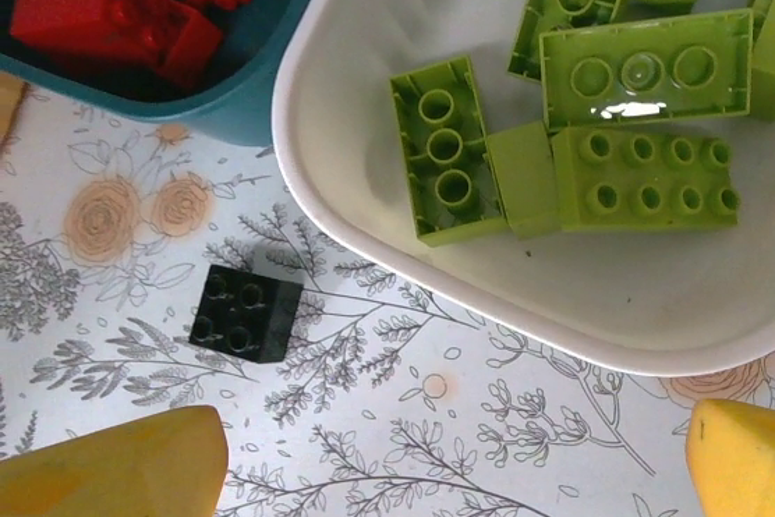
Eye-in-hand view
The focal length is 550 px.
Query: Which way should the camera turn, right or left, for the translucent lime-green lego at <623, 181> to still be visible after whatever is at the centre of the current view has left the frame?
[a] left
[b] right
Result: b
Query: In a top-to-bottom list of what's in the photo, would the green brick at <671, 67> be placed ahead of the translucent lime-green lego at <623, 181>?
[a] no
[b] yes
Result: b
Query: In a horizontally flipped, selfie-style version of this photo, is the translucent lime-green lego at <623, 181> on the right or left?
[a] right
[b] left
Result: b
